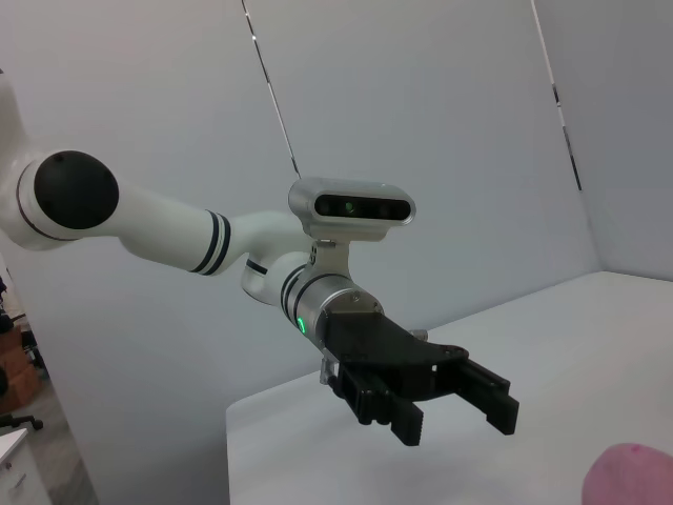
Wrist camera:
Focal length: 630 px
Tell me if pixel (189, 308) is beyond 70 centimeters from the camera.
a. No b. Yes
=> b
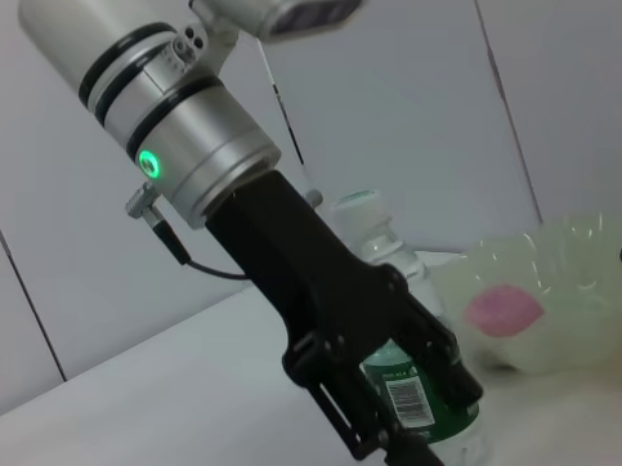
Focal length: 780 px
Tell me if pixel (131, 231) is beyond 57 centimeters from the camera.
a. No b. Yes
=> b
